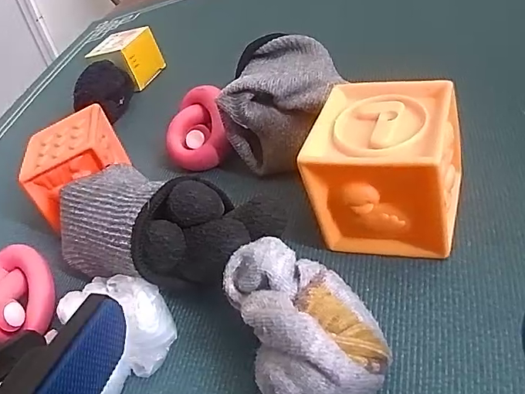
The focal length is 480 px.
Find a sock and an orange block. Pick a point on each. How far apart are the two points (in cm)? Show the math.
Sock: pixel (324, 356), depth ≈ 12.6 cm
Orange block: pixel (380, 154), depth ≈ 16.9 cm
Gap in the image plane ≈ 6.1 cm
Depth gap = 16.9 − 12.6 = 4.3 cm
Straight-line distance = √(gap in the image plane² + depth gap²) = √(6.1² + 4.3²) = 7.5 cm
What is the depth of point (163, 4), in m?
0.621
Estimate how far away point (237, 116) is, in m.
0.231
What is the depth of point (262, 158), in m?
0.247
